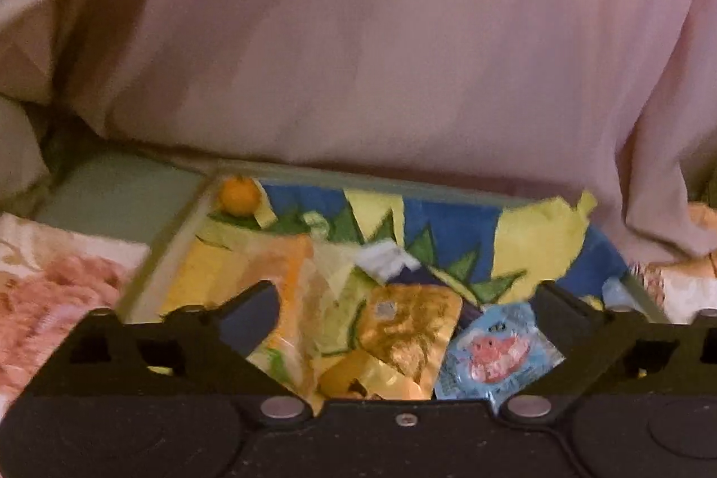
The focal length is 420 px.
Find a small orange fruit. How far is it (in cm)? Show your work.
Position in the image: (240, 196)
Edge pixels: (236, 216), (243, 176)
Apparent span = sqrt((243 - 236)^2 + (216 - 176)^2) = 41 px
Real span: about 3.4 cm
Depth = focal length * real span / apparent span = 420 * 3.4 / 41 = 34.8 cm
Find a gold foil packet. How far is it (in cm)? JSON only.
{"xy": [406, 323], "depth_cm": 24.0}
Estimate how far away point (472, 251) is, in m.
0.361
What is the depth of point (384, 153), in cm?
39.3
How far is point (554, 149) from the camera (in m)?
0.382
